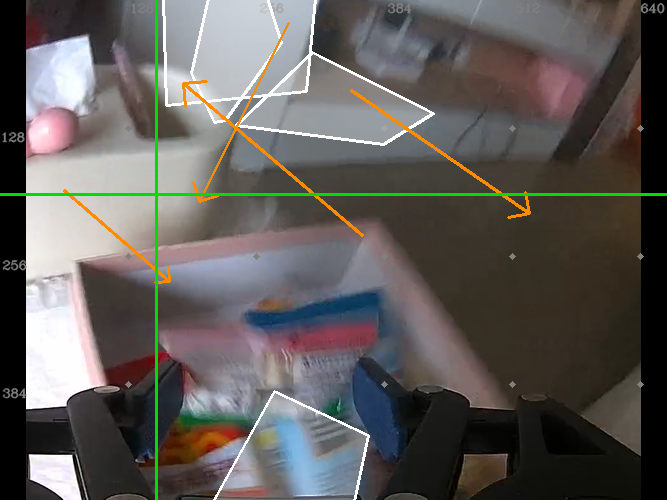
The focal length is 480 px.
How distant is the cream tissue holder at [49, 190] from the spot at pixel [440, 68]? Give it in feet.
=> 5.9 ft.
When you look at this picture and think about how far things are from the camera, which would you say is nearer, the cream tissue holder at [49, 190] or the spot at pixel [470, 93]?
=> The cream tissue holder at [49, 190].
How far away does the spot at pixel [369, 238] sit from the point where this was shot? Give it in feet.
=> 1.0 ft.
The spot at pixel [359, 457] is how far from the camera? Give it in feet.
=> 0.7 ft.
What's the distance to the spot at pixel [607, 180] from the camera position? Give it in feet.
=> 8.2 ft.
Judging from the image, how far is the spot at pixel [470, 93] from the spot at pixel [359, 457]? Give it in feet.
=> 5.7 ft.
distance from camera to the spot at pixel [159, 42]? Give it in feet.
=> 2.9 ft.
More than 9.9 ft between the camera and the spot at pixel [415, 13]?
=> No.
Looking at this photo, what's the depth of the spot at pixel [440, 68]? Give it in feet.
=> 5.8 ft.
